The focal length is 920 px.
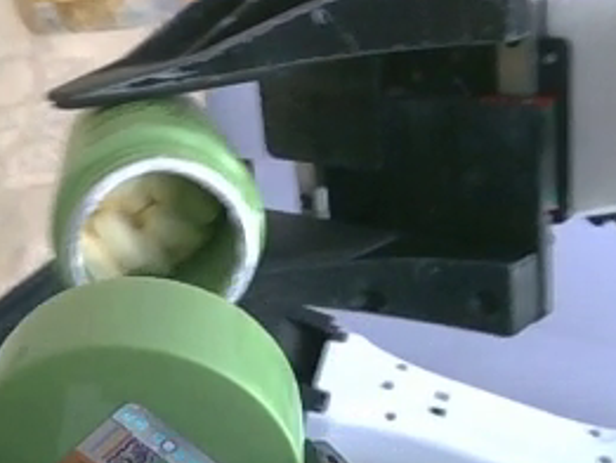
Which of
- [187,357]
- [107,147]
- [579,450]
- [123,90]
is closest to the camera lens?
[187,357]

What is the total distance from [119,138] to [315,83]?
3.94 inches

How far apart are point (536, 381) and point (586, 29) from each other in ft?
1.988

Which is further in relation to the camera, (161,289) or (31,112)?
(31,112)

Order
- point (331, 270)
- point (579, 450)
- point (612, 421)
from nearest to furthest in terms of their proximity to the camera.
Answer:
1. point (331, 270)
2. point (579, 450)
3. point (612, 421)

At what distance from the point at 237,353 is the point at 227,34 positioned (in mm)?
151

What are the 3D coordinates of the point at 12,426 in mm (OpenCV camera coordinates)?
(-40, 26, 119)

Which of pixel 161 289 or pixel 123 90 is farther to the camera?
pixel 123 90

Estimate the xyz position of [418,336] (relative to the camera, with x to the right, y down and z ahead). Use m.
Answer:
(0.095, 0.092, 0.820)

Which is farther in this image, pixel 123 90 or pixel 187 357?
pixel 123 90

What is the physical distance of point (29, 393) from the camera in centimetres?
11.7

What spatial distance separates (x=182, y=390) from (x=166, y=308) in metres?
0.012

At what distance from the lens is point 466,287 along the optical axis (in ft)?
0.830

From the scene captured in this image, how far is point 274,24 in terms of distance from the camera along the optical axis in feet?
0.788

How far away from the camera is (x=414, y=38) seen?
0.780ft

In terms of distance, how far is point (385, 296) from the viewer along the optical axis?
263 millimetres

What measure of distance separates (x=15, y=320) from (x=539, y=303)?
332 mm

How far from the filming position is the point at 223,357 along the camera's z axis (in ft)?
0.398

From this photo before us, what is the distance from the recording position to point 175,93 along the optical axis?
0.791 ft

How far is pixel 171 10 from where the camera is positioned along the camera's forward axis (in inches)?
19.44

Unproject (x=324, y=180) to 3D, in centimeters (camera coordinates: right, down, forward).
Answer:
(0.5, -1.6, 30.1)

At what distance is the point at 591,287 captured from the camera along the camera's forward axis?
76.2 cm

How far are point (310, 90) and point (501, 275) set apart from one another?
3.28 inches
